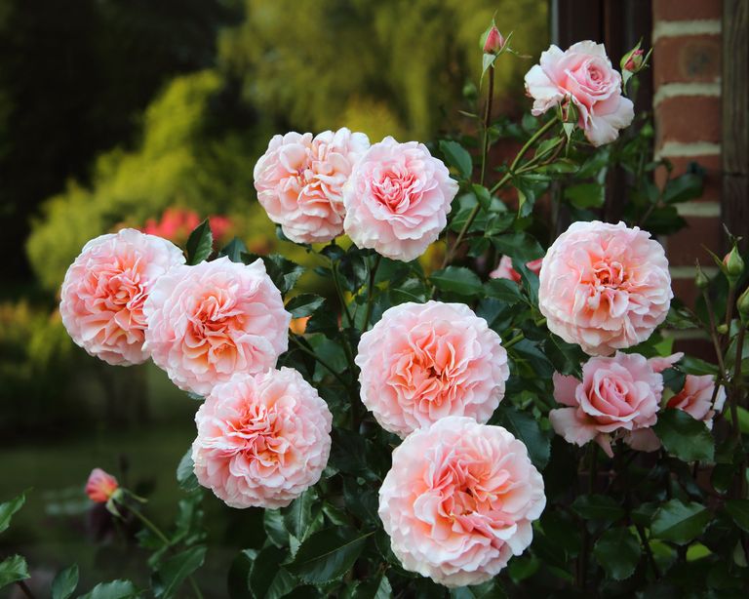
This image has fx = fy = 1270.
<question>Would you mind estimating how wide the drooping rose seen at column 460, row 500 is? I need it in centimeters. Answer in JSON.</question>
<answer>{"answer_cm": 9}</answer>
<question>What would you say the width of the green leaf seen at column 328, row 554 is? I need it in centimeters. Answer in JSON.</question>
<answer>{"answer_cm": 3}</answer>
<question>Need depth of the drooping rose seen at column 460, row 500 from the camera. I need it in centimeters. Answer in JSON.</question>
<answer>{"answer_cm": 66}</answer>
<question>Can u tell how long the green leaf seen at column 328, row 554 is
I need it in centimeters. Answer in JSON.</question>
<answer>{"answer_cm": 5}</answer>
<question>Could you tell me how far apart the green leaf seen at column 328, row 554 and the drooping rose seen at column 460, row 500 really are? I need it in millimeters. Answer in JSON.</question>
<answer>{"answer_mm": 127}</answer>
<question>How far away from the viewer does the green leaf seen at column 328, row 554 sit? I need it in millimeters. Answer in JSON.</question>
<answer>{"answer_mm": 751}</answer>
